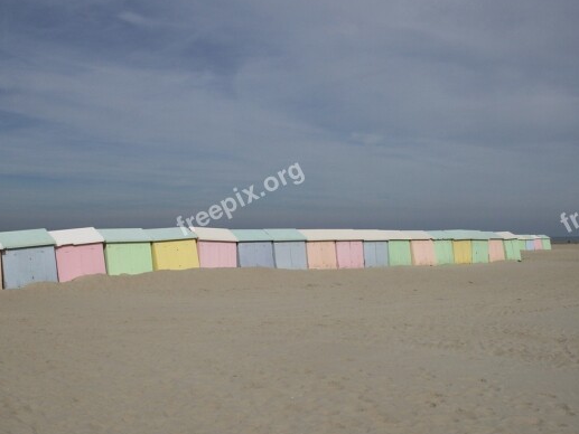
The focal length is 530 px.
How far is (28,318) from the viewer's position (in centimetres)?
1495

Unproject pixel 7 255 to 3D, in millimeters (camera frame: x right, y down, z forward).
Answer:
(-11805, 1632, 21475)

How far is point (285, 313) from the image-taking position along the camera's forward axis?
15.9 metres

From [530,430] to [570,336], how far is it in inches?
267

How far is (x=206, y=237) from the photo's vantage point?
27.0m

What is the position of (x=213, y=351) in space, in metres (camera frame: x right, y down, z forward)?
(-1.66, 2.93, 11.26)

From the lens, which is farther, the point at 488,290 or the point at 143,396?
the point at 488,290

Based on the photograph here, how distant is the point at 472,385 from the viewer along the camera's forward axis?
351 inches

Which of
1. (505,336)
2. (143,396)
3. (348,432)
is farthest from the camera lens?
(505,336)

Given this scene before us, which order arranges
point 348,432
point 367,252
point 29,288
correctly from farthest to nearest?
1. point 367,252
2. point 29,288
3. point 348,432

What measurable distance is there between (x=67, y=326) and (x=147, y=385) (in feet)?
19.8

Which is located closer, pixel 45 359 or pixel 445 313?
pixel 45 359

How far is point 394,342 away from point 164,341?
5375 mm

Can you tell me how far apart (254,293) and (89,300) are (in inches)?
247

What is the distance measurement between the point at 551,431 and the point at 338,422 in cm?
279

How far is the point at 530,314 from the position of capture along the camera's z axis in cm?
1567

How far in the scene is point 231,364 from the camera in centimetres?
1030

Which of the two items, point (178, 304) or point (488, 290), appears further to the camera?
point (488, 290)

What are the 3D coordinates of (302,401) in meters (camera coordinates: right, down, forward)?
(0.21, 2.91, 8.23)

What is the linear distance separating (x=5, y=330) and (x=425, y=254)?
29.6m

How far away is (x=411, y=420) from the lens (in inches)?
292

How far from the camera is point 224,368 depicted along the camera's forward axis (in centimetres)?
999

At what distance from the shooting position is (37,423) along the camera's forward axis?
7231 millimetres
